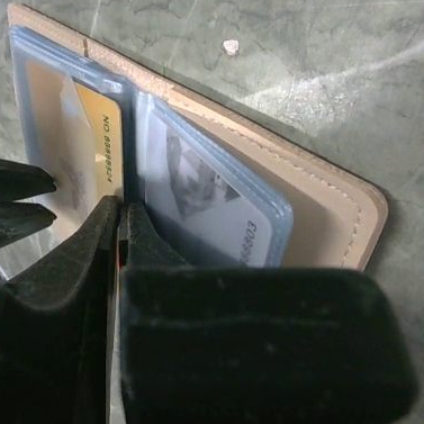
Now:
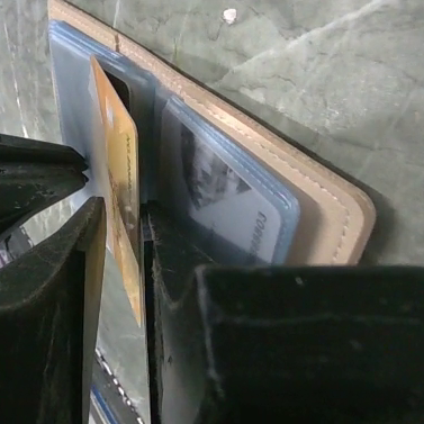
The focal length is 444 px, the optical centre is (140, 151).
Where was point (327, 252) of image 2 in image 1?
hidden
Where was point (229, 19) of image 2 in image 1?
[230, 51]
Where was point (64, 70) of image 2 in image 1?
[28, 77]
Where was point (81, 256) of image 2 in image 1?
on the gripper
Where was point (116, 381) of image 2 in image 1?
hidden
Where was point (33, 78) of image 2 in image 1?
out of view
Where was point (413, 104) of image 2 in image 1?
out of view
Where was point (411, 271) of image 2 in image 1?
on the gripper
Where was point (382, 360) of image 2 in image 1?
on the gripper
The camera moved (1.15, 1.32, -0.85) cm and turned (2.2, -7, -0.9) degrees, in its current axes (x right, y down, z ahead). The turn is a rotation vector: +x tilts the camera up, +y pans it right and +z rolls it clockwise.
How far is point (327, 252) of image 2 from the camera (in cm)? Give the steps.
Same point in image 1: hidden, so can't triangulate
Estimated depth ≈ 9.2 cm
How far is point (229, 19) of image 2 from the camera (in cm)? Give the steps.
Same point in image 1: (230, 51)
Lens distortion: small
Corrected for the turn = (230, 51) rotated by (-2.2, 7, 0.9) degrees = (289, 68)
Disparity in x = 289 - 229 = 60 px
Pixels from centre = 289 - 140 = 149 px
Depth = (focal length · move right - pixels from centre · move ahead) / disparity = (444 · 1.15 - 149 · (-0.85)) / 60 = (510.6 - (-126.65)) / 60 = 637.25 / 60 = 10.6 cm
